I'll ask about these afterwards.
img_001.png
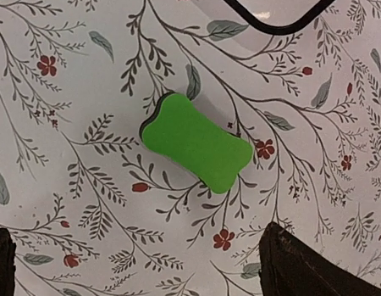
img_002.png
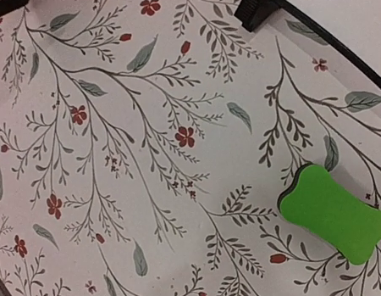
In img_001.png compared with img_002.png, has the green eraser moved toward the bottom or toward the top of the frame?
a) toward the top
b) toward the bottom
a
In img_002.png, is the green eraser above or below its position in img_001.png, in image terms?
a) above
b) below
b
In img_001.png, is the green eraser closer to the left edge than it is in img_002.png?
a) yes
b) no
a
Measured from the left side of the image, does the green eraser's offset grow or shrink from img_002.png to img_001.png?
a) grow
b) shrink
b
